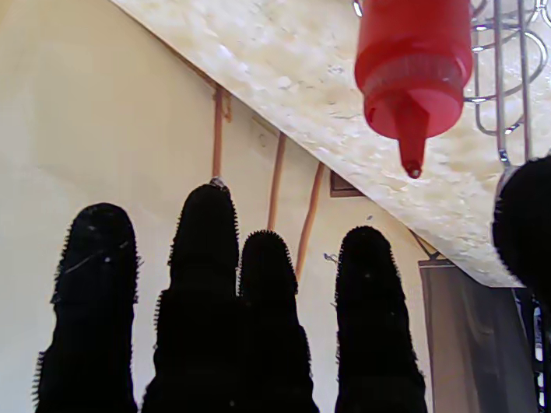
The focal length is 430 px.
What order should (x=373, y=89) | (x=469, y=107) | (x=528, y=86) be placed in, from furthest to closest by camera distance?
1. (x=469, y=107)
2. (x=528, y=86)
3. (x=373, y=89)

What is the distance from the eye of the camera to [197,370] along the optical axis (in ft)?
0.278

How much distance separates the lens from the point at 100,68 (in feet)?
1.040

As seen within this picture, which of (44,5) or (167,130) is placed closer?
(44,5)

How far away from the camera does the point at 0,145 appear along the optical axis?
252mm

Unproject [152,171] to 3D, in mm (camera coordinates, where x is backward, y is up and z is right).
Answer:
(-336, 27, -95)

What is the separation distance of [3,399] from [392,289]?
0.224m

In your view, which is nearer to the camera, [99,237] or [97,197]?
[99,237]

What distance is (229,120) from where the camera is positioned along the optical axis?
414mm

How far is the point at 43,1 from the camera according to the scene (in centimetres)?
29.2

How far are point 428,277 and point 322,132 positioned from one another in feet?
1.134

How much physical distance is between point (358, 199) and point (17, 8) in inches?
15.94

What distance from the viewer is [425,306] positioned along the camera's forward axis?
2.097 feet

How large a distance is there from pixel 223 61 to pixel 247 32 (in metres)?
0.045

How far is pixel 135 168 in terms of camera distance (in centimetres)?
32.3

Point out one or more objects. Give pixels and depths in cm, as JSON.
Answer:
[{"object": "red bottle", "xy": [413, 59], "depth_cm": 15.4}]

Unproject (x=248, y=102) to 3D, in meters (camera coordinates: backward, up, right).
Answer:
(-0.429, 0.105, -0.027)

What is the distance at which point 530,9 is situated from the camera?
0.267 m
